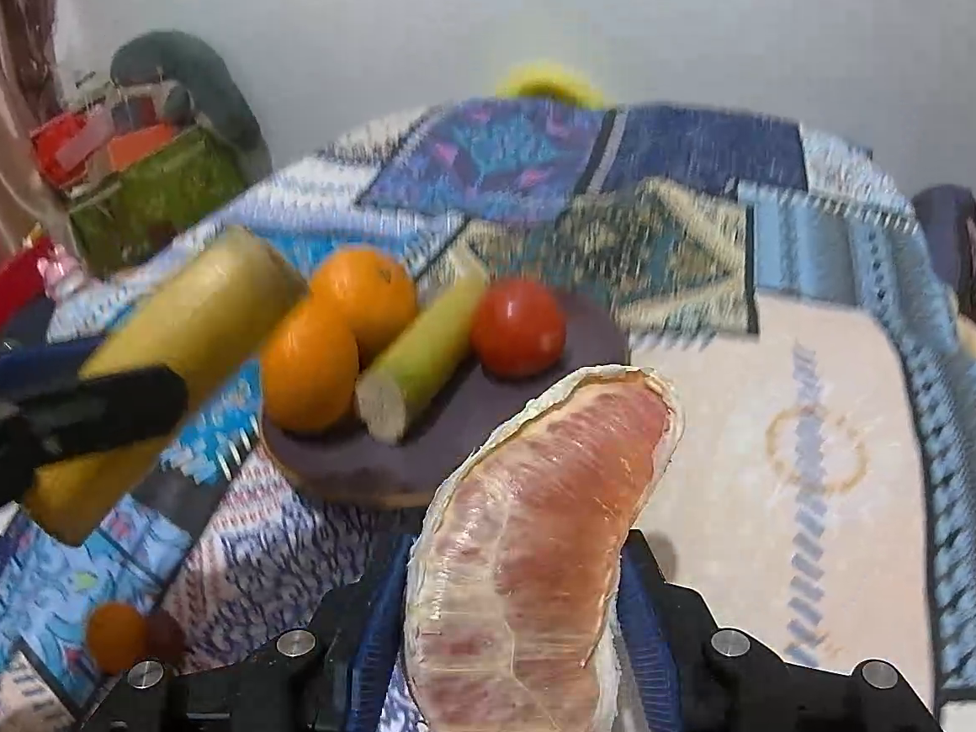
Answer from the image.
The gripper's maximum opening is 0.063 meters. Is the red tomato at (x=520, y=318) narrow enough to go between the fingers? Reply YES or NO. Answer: YES
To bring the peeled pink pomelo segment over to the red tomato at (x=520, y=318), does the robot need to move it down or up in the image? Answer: up
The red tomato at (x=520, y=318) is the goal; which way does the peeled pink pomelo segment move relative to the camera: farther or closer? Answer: farther
